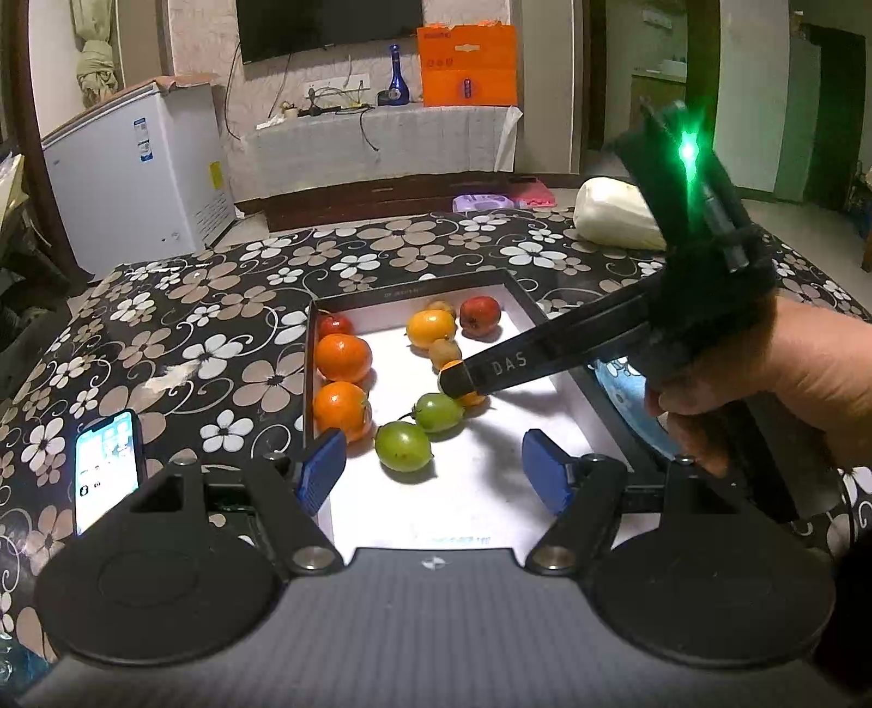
Splitting the image with a vertical line between the green tomato near (401, 443) and the phone near (110, 468), is the green tomato near (401, 443) in the right or left part? Return JSON.
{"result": "right"}
After rotating the image 360 degrees, is the phone near (110, 468) on the right or left of the green tomato near (401, 443)? Return JSON.
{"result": "left"}
